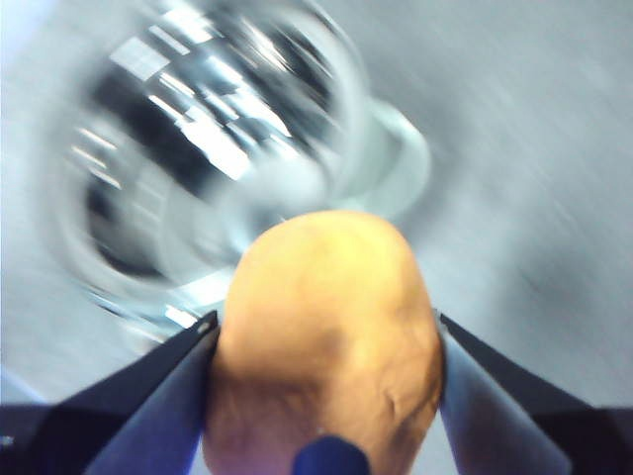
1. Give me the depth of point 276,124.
37.9 centimeters
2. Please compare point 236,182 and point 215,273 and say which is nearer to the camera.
point 215,273
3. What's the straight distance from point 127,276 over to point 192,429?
19.3 centimeters
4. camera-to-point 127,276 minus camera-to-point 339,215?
15.8 centimeters
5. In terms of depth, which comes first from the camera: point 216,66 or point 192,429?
point 192,429
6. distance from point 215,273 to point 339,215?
14.4 centimeters
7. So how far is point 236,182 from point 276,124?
6.0 centimeters
